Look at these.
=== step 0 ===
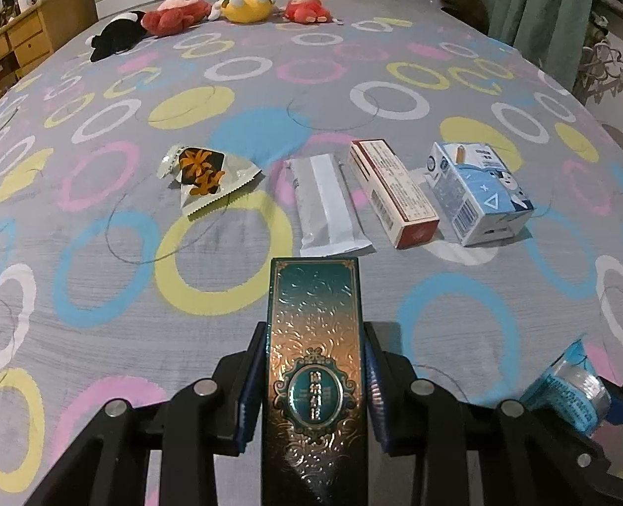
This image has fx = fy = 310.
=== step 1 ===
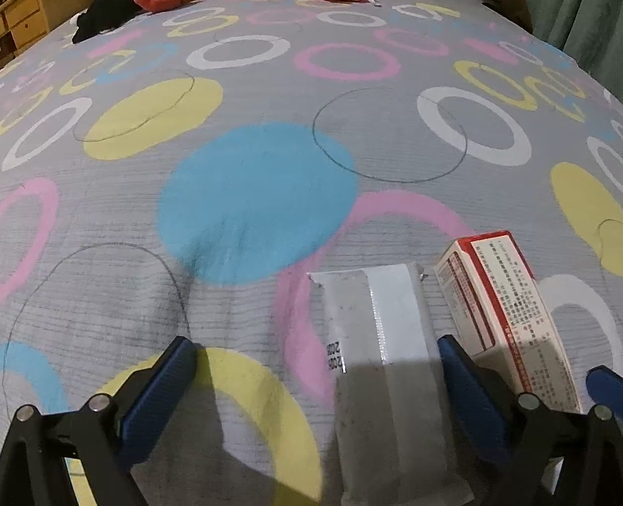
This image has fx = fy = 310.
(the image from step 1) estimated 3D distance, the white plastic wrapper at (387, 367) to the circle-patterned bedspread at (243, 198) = 10.0 cm
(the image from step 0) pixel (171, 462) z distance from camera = 5.0 cm
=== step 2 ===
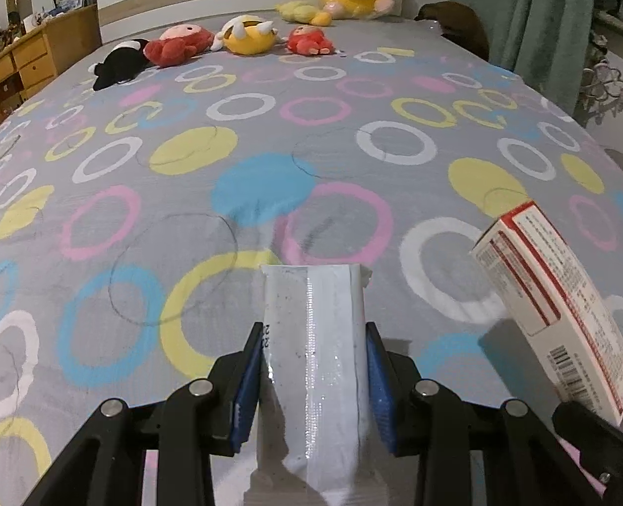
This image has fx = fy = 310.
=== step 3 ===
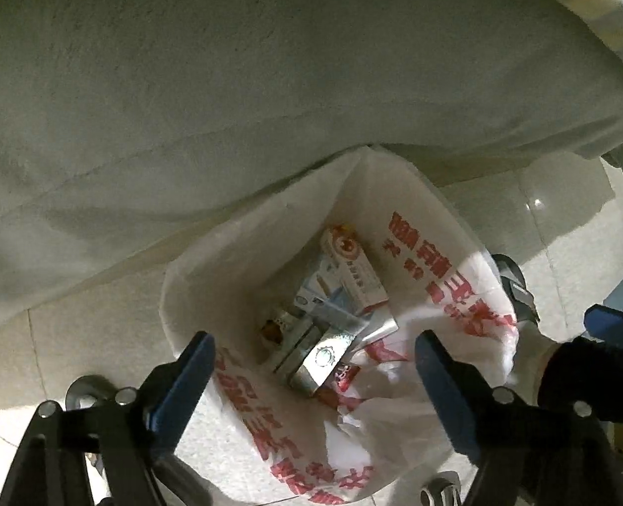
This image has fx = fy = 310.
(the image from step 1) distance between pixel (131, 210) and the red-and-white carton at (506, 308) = 17.6 cm
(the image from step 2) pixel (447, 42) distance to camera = 91.4 cm
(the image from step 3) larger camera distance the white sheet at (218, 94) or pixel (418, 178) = Pixel (418, 178)
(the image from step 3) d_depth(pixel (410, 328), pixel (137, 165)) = 24.5 cm
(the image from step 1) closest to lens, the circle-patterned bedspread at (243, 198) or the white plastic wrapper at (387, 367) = The white plastic wrapper
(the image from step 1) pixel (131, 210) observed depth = 13.8 cm
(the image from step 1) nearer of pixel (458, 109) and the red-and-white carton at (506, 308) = The red-and-white carton at (506, 308)
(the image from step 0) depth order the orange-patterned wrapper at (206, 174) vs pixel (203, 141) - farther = Pixel (203, 141)
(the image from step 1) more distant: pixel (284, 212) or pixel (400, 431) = Pixel (284, 212)
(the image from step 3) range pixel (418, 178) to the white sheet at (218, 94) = 18.6 cm
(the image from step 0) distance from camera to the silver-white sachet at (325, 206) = 21.9 cm
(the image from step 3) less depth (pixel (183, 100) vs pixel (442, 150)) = Pixel (183, 100)
